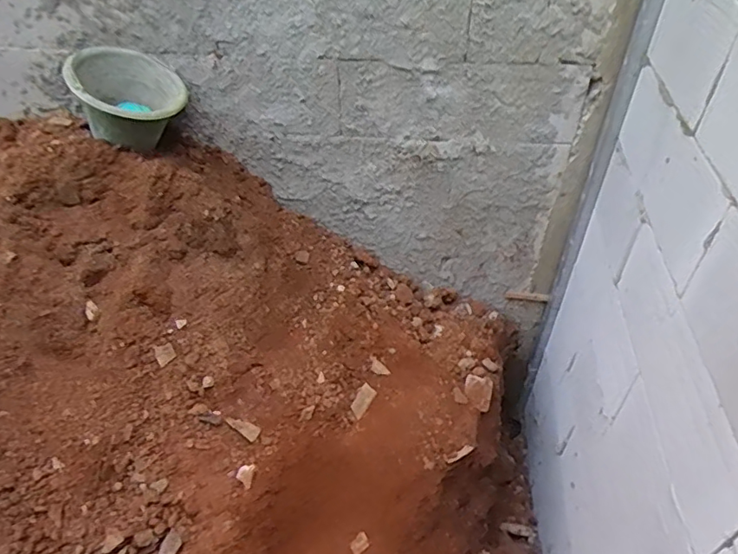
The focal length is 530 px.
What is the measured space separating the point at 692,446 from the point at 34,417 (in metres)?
1.30

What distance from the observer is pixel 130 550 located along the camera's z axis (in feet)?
3.66

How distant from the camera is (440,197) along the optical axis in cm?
156.6

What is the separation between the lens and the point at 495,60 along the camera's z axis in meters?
1.30

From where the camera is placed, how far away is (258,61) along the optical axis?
1.34m

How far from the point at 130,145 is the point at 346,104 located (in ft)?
1.80

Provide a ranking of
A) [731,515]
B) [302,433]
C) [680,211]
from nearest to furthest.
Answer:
[731,515], [680,211], [302,433]

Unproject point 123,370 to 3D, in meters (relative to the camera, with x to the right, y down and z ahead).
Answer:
(-0.556, 0.211, 1.211)

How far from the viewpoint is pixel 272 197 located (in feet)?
5.23

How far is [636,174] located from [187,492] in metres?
1.20

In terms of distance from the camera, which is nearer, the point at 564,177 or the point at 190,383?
the point at 190,383

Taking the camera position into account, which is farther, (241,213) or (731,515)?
(241,213)

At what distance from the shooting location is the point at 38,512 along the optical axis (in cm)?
113.3

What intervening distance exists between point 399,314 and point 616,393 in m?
0.66

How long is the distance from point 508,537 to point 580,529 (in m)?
0.36

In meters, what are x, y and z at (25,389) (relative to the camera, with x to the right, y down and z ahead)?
(-0.770, 0.251, 1.198)

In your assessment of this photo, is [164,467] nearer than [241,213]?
Yes

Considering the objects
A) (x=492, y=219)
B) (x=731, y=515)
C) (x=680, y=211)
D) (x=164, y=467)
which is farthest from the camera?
(x=492, y=219)

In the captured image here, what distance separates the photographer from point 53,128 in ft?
4.34

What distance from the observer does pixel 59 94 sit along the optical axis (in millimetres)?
1374

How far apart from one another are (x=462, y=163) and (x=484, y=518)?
1025 millimetres

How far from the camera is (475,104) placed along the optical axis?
1.38 m

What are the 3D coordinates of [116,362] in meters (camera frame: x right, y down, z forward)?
(-0.574, 0.194, 1.215)
